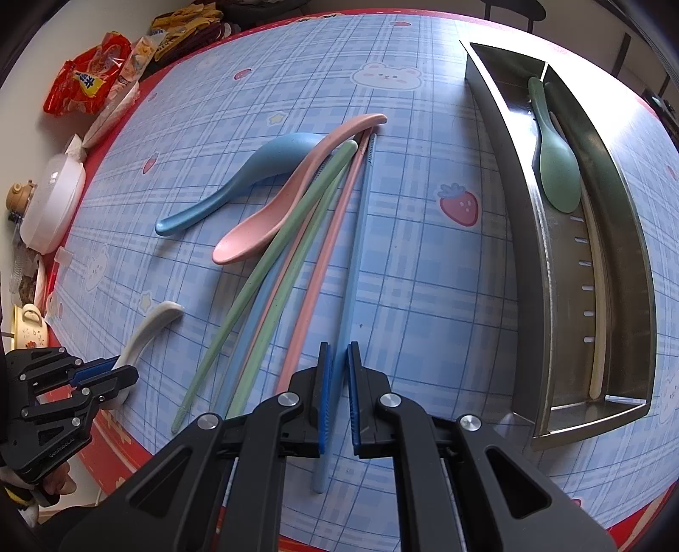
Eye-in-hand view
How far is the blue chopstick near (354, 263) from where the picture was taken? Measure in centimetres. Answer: approximately 14.4 cm
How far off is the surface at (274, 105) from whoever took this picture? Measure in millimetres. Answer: approximately 200 mm
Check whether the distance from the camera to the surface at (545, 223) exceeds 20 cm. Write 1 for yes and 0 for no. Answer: 0
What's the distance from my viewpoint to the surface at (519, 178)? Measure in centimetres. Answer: approximately 10.2 cm
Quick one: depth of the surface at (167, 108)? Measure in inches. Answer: approximately 10.7 in
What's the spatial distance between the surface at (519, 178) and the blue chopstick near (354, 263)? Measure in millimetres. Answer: approximately 103 mm
